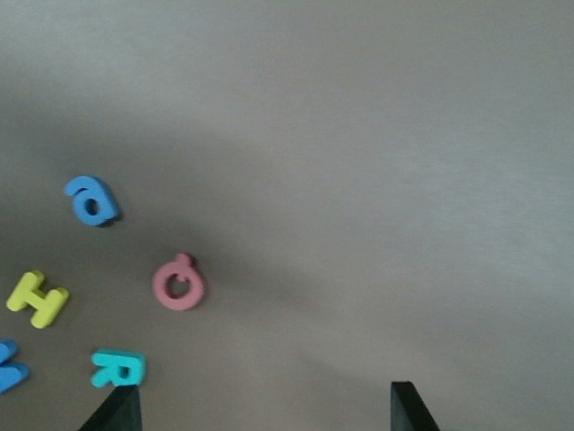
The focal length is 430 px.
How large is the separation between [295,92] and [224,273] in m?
0.126

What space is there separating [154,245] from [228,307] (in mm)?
65

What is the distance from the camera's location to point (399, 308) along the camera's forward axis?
0.924 ft

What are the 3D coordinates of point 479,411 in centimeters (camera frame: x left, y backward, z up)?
(-13.4, -28.5, -13.6)

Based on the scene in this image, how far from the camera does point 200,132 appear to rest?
10.95 inches

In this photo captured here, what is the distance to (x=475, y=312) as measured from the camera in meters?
0.279

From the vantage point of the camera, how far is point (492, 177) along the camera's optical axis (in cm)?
27.0

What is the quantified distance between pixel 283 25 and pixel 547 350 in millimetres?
275

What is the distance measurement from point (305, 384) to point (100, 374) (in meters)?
0.143

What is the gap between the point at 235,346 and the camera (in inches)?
11.49

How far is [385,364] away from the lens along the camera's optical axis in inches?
11.26

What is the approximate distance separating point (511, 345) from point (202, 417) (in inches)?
8.69

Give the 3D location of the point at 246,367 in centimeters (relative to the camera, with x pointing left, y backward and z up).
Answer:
(2.8, -29.3, -10.7)

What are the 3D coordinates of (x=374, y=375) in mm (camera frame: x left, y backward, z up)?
(-60, -287, -111)

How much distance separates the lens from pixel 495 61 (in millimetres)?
263

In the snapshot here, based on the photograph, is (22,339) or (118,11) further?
(22,339)

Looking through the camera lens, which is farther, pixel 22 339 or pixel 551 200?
pixel 22 339

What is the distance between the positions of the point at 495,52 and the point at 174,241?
0.237m

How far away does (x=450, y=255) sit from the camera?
27.6 centimetres

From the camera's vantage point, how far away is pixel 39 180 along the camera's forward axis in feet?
0.945
